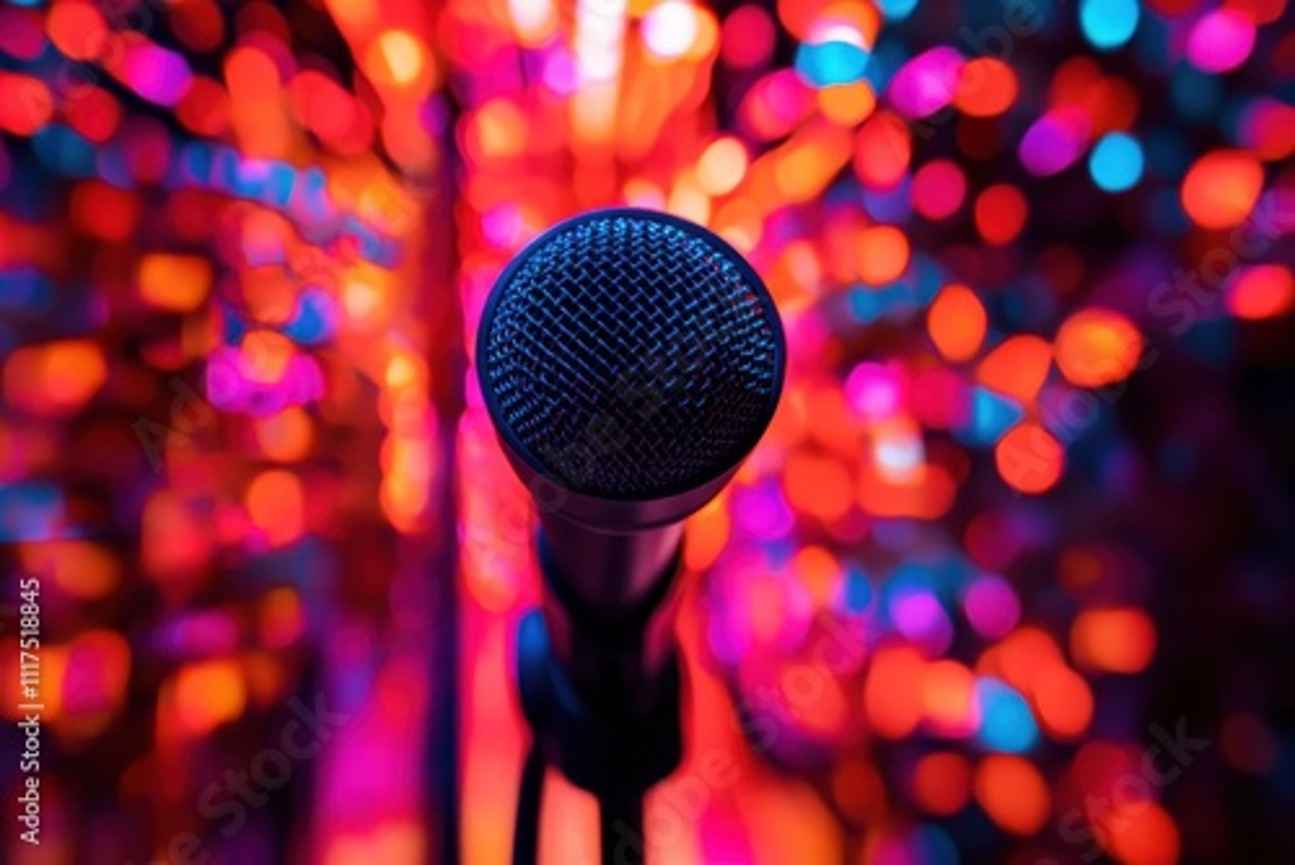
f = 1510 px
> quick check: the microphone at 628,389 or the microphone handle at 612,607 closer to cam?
the microphone
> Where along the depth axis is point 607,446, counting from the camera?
approx. 248 millimetres
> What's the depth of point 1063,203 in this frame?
approx. 420 millimetres
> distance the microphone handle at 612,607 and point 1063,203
approx. 196 millimetres
